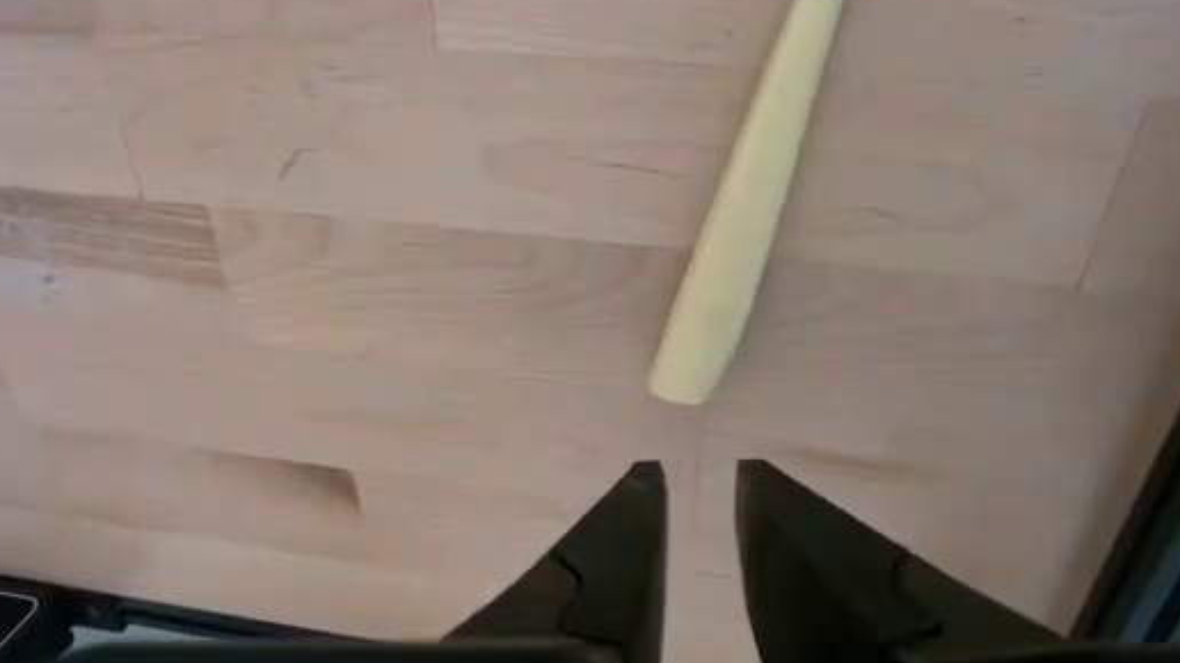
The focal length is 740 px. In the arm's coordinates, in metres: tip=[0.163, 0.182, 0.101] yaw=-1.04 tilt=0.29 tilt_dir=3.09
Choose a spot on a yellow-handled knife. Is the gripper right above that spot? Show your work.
Yellow-handled knife: pixel (742, 200)
Going straight down, the gripper lands at: (730, 215)
Gap right in the image ≈ 0.003 m
Gap up in the image ≈ 0.004 m
Image right, in the arm's axes = (cos(yaw), sin(yaw)) = (cos(-1.04), sin(-1.04)) = (0.506, -0.862)
Image up, in the arm's axes = (-sin(yaw), cos(yaw)) = (0.862, 0.506)
Move = gap right × image right + gap up × image up = 0.003 × (0.506, -0.862) + 0.004 × (0.862, 0.506) = (0.005, -0.001) m
Goal = tip + move = (0.163, 0.182) + (0.005, -0.001) = (0.168, 0.181) m
Length of the move = √(0.005² + (-0.001)²) = 0.005 m
Lined up (within 0.02 m)? 0.005 < 0.02, so yes
